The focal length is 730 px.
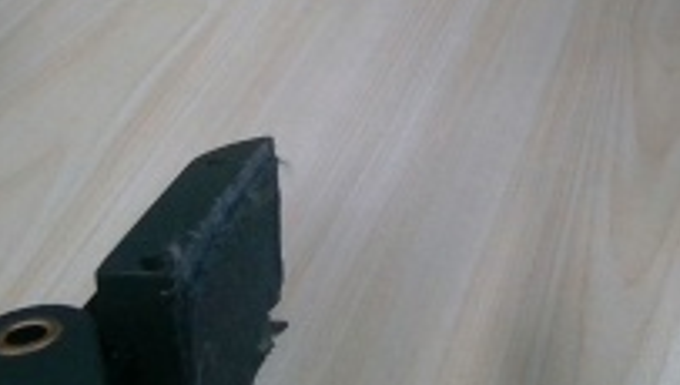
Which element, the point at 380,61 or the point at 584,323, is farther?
the point at 380,61

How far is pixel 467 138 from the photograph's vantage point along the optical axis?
21.7 cm

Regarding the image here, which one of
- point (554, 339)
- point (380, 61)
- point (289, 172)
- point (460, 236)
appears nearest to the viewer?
point (554, 339)

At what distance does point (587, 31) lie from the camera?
238 millimetres

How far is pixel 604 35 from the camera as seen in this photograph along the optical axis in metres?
0.236

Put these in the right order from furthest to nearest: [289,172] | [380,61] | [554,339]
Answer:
[380,61]
[289,172]
[554,339]

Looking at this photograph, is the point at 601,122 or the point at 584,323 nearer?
the point at 584,323

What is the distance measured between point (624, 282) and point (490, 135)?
60mm

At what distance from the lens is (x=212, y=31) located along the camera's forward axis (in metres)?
0.258

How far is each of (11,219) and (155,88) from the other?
0.058m

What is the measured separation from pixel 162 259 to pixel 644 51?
0.202m

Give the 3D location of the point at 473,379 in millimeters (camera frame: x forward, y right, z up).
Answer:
(173, 32, -44)

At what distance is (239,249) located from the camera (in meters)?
0.089

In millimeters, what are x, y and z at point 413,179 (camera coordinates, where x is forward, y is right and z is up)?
(210, 22, 4)

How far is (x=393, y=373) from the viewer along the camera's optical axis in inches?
6.97

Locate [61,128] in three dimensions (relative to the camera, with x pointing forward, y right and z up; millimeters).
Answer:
(238, -86, 20)

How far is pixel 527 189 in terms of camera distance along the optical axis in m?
0.203

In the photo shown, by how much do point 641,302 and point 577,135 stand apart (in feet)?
0.186

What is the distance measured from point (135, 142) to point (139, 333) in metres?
0.165

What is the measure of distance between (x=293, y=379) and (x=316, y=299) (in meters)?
0.022

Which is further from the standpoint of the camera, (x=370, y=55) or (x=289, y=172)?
(x=370, y=55)

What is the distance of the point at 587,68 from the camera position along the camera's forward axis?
22.8cm

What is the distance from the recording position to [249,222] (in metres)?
0.092
